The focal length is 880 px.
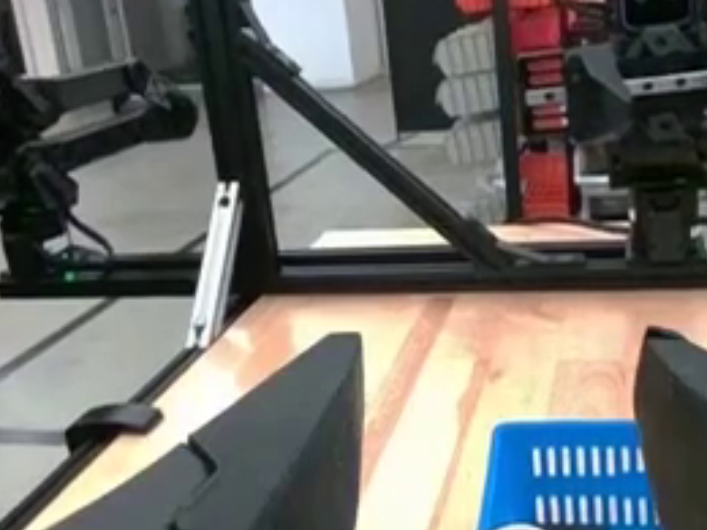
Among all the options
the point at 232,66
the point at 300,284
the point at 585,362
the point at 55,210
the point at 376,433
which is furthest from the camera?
the point at 55,210

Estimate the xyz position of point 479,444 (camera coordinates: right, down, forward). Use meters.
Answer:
(0.074, 0.104, 0.512)

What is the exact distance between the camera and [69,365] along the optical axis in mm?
2869

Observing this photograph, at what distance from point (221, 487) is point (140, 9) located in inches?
208.20

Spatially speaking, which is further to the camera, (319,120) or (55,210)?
(55,210)

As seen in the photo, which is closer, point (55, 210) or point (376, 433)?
point (376, 433)

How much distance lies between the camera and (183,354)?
68.9cm

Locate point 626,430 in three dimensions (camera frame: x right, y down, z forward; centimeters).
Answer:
(12.7, 7.7, 40.3)

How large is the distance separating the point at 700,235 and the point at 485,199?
2.240 metres

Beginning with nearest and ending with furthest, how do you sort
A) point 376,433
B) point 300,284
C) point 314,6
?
1. point 376,433
2. point 300,284
3. point 314,6

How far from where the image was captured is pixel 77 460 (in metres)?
0.559

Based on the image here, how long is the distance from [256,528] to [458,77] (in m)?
2.815

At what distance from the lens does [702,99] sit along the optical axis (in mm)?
539

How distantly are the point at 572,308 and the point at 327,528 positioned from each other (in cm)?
61.4

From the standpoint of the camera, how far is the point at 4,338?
3189 millimetres

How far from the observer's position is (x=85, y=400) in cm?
258.9

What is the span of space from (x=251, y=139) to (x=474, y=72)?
6.844 ft

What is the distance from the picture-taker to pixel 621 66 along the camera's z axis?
54.7 centimetres

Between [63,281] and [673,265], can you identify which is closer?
[673,265]

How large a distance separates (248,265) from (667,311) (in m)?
0.355

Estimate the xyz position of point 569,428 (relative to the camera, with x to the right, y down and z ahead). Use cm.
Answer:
(10.2, 7.6, 41.0)

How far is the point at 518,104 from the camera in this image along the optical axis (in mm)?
2610

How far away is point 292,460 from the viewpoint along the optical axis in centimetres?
7.1
